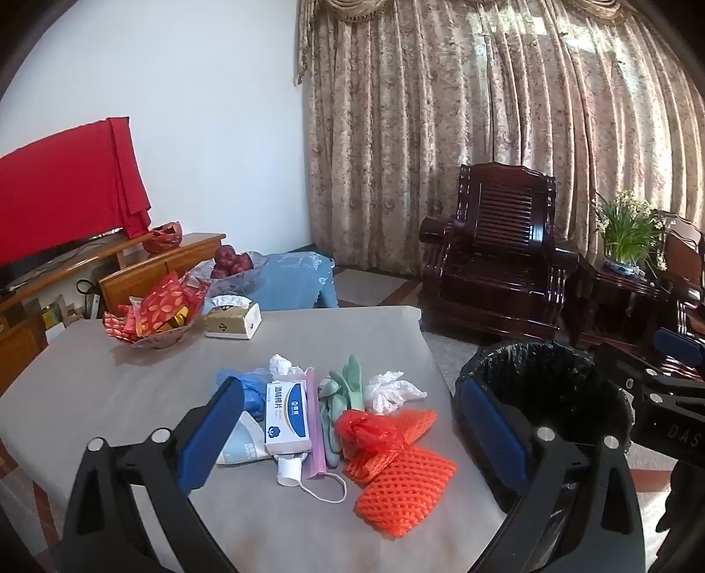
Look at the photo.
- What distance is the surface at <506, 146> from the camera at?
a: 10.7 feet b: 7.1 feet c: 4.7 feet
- c
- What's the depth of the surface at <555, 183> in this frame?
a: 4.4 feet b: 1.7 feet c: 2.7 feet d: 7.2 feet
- a
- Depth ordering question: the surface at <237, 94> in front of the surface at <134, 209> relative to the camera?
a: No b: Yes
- a
